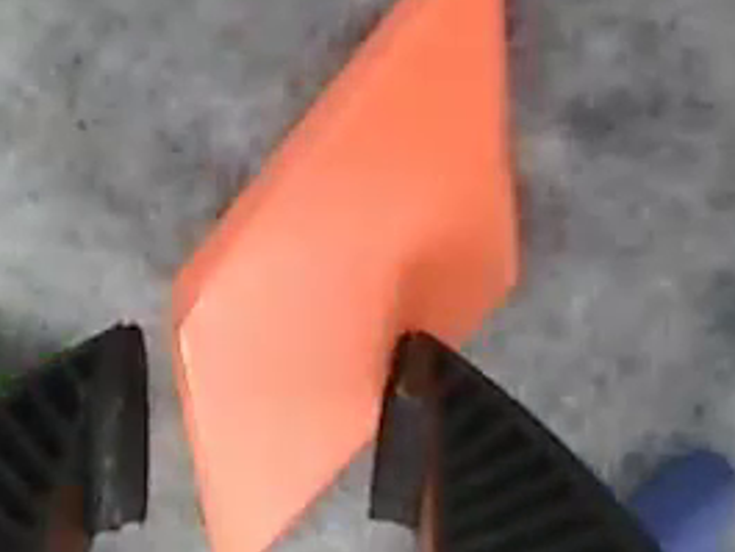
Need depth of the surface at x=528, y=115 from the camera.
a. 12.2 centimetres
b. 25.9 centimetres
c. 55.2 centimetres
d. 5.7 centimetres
a. 12.2 centimetres

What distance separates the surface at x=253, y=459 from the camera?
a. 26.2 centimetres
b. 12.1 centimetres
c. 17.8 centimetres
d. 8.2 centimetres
b. 12.1 centimetres

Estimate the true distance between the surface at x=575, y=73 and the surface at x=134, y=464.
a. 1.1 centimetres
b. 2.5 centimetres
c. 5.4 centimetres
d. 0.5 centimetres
c. 5.4 centimetres

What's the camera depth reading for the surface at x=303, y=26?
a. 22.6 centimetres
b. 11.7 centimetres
b. 11.7 centimetres

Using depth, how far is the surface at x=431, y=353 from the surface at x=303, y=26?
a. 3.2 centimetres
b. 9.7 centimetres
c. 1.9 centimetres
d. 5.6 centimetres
a. 3.2 centimetres

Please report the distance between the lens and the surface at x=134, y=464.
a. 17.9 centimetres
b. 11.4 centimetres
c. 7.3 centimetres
b. 11.4 centimetres

